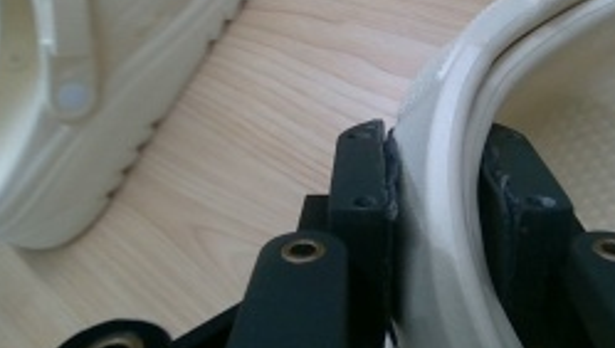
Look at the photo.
Could you figure out which of the surface at <317, 294> and the surface at <166, 233> is farther away?
1. the surface at <166, 233>
2. the surface at <317, 294>
Answer: 1.
Determine whether the surface at <421, 30> is positioned at a distance of less than 10 centimeters from the camera.
1. No
2. Yes
Answer: 1.
Quick one: the surface at <33, 225> nearer the lens than the surface at <613, 260>?
1. No
2. Yes
Answer: 1.
From the camera's point of view, which is nearer: the surface at <300, 248> or the surface at <161, 16>?
1. the surface at <300, 248>
2. the surface at <161, 16>
Answer: 1.
How far off is the surface at <161, 16> from the surface at <613, 260>?
1. 27.5 centimeters
2. 16.9 centimeters
Answer: 1.
From the surface at <33, 225>, how far is the surface at <317, 294>?
1. 50.4 centimeters
2. 28.2 centimeters
3. 15.7 centimeters
Answer: 2.
